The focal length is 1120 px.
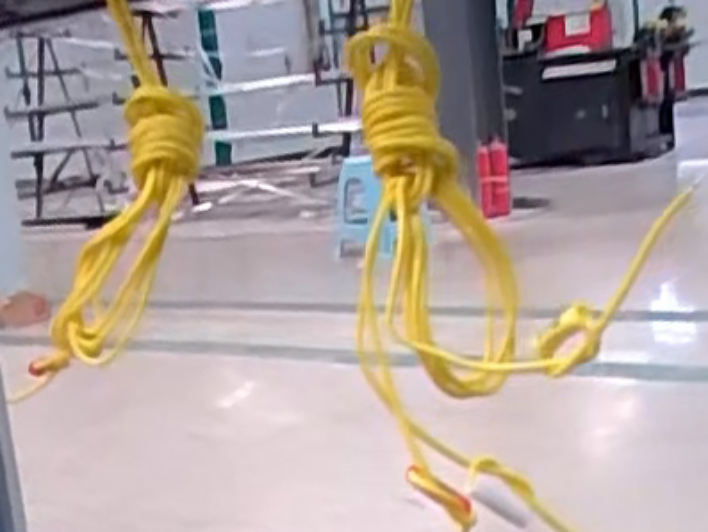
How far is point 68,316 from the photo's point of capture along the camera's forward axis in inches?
10.45

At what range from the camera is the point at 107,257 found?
0.27 metres

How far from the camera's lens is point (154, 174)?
25.3 cm

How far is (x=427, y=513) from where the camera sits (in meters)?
2.34

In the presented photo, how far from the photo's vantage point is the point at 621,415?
2645 mm

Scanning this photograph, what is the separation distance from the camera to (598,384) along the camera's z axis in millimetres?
2845

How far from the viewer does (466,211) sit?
230mm
